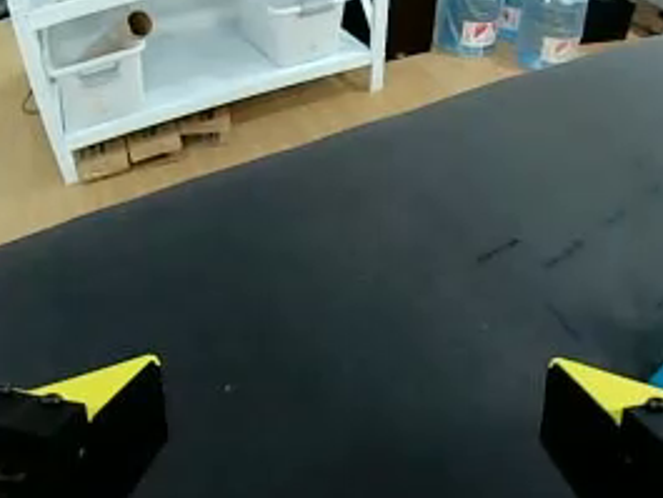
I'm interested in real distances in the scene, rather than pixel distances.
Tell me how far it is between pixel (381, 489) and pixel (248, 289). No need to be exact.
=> 6 inches
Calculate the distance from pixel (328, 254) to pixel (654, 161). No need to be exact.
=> 14 inches
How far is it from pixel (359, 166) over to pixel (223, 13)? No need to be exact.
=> 63 inches
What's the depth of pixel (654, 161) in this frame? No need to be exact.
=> 18 inches
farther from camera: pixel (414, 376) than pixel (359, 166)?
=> No
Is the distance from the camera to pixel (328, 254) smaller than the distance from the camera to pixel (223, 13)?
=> Yes
